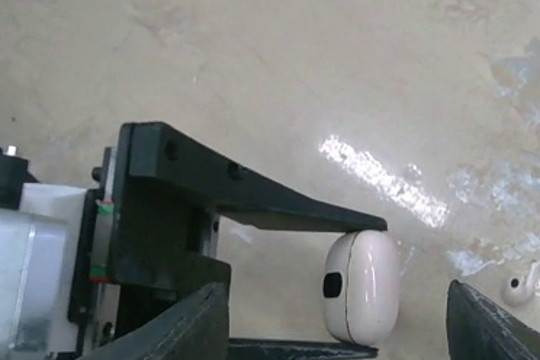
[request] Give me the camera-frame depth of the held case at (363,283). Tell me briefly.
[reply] Looks like 259 mm.
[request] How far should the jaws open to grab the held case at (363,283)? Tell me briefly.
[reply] About 37 mm.
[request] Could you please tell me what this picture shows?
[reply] A black gripper has its jaws around a small, rounded, pale pinkish-white case above a shiny beige surface.
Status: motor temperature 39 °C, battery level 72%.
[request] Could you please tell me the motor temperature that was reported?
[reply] The reported motor temperature is 39 °C.
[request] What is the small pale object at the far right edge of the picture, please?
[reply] It looks like a wireless earbud.
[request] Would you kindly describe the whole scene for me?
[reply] Black gripper parts and some white and grey hardware come in from the left, with the jaws around a glossy, pale rounded case that has a dark oval mark. Two dark, rough-looking pieces reach in along the bottom, and a small pale item lies near the right edge. The beige surface behind is glossy, with a bright reflection and some whitish patches.
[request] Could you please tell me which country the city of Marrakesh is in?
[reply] Marrakesh is in Morocco.
